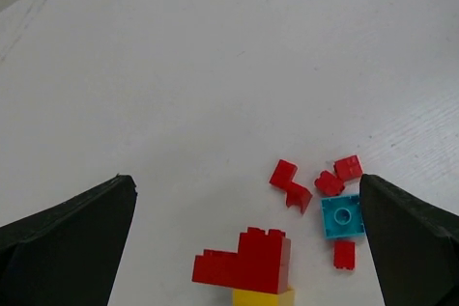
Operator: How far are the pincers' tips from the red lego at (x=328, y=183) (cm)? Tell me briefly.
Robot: The fingertips are 17.2cm from the red lego at (x=328, y=183).
